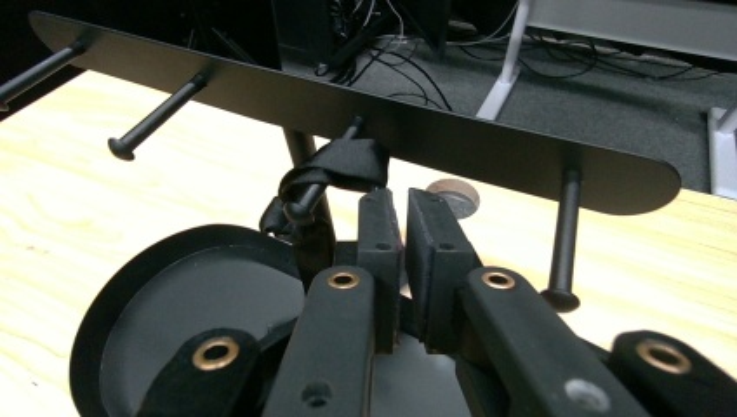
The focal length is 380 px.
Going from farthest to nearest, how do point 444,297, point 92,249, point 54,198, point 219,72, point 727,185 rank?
point 727,185
point 54,198
point 92,249
point 219,72
point 444,297

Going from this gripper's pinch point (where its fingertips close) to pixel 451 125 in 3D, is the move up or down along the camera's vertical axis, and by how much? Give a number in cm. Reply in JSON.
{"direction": "up", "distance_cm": 3.1}

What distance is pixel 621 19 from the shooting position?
1.27 metres

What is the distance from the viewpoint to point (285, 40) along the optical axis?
1639 mm

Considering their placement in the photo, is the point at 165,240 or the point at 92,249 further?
the point at 92,249

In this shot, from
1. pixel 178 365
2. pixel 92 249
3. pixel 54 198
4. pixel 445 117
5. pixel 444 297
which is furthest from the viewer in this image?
pixel 54 198

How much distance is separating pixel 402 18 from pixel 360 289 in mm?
1994

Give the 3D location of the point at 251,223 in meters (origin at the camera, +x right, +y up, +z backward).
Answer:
(-0.105, -0.013, -0.340)

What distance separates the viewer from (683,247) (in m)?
0.29

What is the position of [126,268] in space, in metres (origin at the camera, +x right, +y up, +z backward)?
(-0.179, -0.045, -0.278)

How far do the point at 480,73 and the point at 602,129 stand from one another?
21.44 inches

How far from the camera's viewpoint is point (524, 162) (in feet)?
0.36

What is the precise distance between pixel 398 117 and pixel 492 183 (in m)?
0.04

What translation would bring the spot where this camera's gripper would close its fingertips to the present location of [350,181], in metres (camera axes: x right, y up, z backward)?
(-0.013, 0.013, 0.018)

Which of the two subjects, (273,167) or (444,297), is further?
(273,167)

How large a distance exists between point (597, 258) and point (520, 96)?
138.5 centimetres

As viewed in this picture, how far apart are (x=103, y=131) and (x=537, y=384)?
527 mm

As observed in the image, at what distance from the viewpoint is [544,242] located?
1.001 feet

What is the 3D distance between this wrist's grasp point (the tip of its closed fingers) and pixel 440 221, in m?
0.03

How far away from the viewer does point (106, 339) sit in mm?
271

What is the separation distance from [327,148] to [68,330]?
303 millimetres

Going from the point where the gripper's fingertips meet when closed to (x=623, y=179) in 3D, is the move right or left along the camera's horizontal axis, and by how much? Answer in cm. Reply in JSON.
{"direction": "right", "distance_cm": 6.1}

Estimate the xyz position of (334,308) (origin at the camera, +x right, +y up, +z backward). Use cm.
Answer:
(-0.6, -1.7, -6.3)

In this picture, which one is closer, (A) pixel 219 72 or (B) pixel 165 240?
(A) pixel 219 72

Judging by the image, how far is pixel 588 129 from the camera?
1.37m

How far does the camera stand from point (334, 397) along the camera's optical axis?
4.7cm

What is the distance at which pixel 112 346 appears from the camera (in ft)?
0.88
